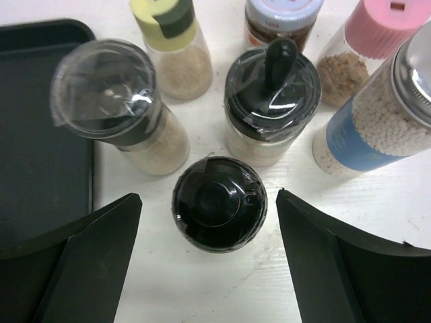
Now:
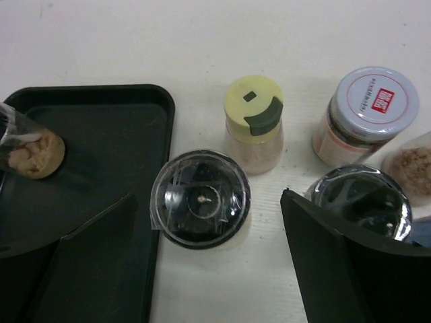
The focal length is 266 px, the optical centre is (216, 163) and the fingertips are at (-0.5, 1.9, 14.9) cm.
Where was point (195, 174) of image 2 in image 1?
[96, 64]
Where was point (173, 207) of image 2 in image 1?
[75, 98]
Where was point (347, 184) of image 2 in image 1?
[258, 64]
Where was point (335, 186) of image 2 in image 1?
[247, 67]
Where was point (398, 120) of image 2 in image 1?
[306, 6]
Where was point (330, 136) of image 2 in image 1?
[252, 41]
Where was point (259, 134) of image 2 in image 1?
[173, 36]
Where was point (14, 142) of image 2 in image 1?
out of view
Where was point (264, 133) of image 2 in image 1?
[177, 35]
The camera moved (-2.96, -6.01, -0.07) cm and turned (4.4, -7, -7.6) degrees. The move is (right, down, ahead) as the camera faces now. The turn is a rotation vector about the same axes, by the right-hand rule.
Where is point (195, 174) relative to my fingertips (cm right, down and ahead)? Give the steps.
Match in image 1: (96, 64)
Lens distortion: small
With the camera's turn undone = (96, 64) rotated by (-4.4, 7, 7.6) degrees = (147, 78)
Parallax in y = 78 - 174 = -96 px
Pixels from centre = 78 - 163 = -85 px
Depth = (focal length × move down - pixels from centre × move ahead) / parallax = (266 × (-6.01) - (-85) × (-0.07)) / (-96) = (-1598.66 - 5.95) / (-96) = -1604.61 / (-96) = 16.7 cm
Right of the camera = (x - centre x) × depth / focal length = (195 - 216) × 16.7 / 266 = -1.3 cm
Down from the camera = (y - centre y) × depth / focal length = (174 - 163) × 16.7 / 266 = 0.7 cm
From the fingertips = (right, down, depth) - fingertips = (-1.3, 0.7, 16.7) - (-0.5, 1.9, 14.9) = (-0.8, -1.2, 1.8) cm
Between the fingers? no
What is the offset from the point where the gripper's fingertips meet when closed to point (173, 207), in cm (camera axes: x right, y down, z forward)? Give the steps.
Match in image 1: (75, 98)
Lens distortion: small
With the camera's turn undone = (75, 98) rotated by (-4.4, 7, 7.6) degrees = (124, 107)
Parallax in y = 107 - 207 = -100 px
Pixels from centre = 107 - 163 = -56 px
Depth = (focal length × move down - pixels from centre × move ahead) / parallax = (266 × (-6.01) - (-56) × (-0.07)) / (-100) = (-1598.66 - 3.92) / (-100) = -1602.58 / (-100) = 16.0 cm
Right of the camera = (x - centre x) × depth / focal length = (173 - 216) × 16.0 / 266 = -2.6 cm
Down from the camera = (y - centre y) × depth / focal length = (207 - 163) × 16.0 / 266 = 2.6 cm
From the fingertips = (right, down, depth) - fingertips = (-2.6, 2.6, 16.0) - (-0.5, 1.9, 14.9) = (-2.1, 0.7, 1.1) cm
Between the fingers? maybe
